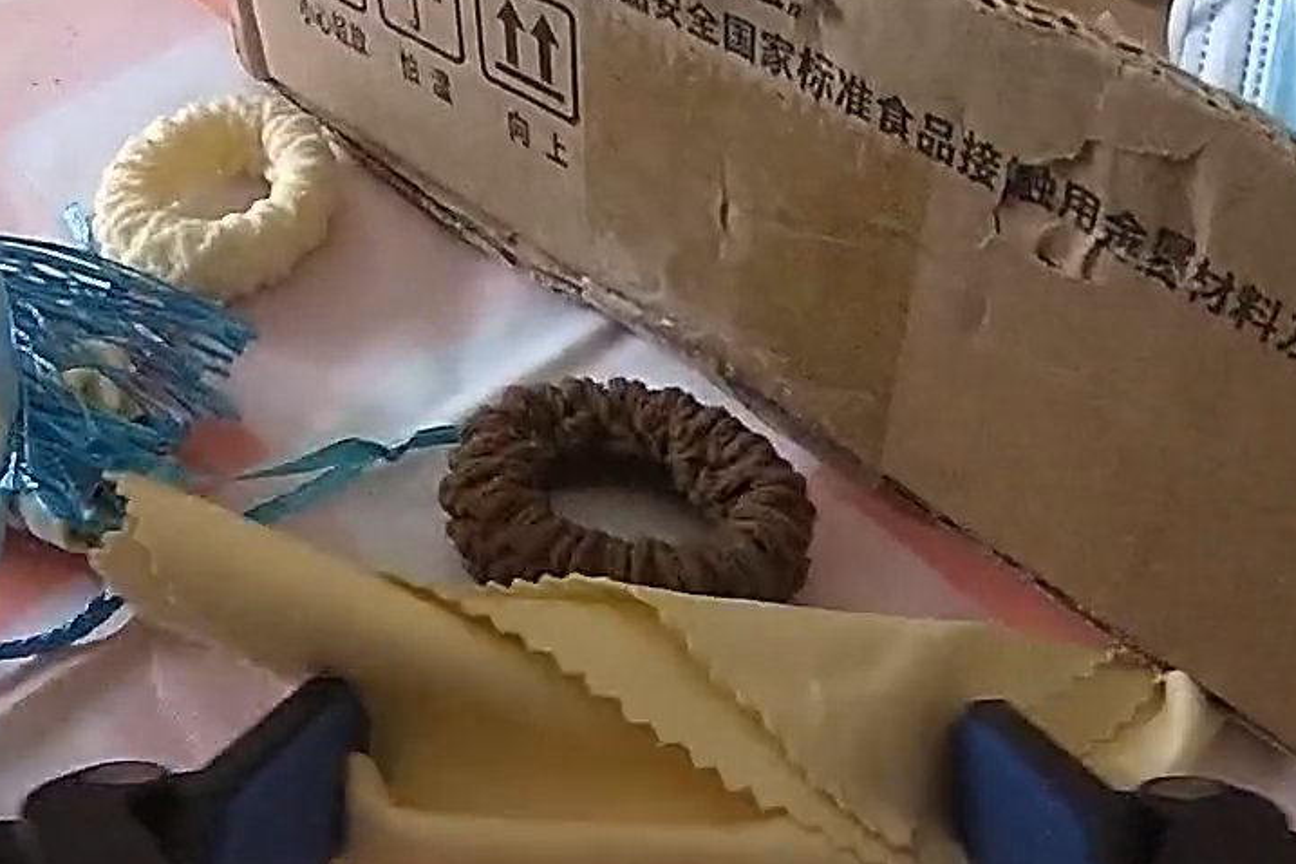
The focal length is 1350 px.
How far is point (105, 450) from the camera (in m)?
0.16
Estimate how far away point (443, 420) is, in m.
0.20
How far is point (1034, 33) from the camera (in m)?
0.13
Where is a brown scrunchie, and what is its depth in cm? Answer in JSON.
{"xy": [561, 432], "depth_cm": 18.4}
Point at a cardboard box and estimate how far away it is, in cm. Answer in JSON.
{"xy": [892, 163], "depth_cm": 15.1}
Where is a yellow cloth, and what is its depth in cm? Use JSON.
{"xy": [572, 734], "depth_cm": 12.9}
